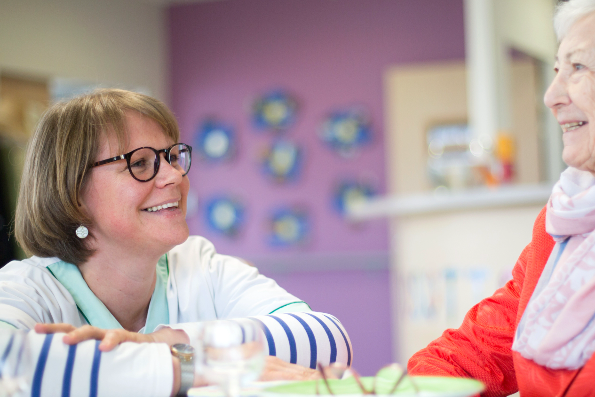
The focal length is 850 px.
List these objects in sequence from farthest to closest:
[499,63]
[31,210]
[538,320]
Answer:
[499,63] → [31,210] → [538,320]

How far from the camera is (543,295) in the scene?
1335 millimetres

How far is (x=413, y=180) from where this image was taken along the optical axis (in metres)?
5.61

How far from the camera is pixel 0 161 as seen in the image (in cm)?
475

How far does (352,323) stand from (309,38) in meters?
2.05

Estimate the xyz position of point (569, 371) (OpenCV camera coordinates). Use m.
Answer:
(0.42, 0.27, 1.30)

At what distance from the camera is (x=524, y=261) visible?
1576mm

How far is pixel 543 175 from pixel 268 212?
1.99 meters

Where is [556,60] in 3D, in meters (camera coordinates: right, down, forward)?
(0.47, -0.25, 1.51)

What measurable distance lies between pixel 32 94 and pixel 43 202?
13.8 ft

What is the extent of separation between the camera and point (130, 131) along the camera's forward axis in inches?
66.7

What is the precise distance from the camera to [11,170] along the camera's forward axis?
4779mm

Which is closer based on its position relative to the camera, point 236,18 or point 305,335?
point 305,335

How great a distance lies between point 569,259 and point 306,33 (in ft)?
16.2

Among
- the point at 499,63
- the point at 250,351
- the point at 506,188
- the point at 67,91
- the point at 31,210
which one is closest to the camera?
the point at 250,351

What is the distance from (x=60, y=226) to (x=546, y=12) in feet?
14.4

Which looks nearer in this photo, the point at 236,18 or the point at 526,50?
the point at 526,50

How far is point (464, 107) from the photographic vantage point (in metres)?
5.47

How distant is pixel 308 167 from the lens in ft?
19.7

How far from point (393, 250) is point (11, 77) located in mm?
2708

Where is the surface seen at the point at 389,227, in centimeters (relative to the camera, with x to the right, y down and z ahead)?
(63, 20, 574)

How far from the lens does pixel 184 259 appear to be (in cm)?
181
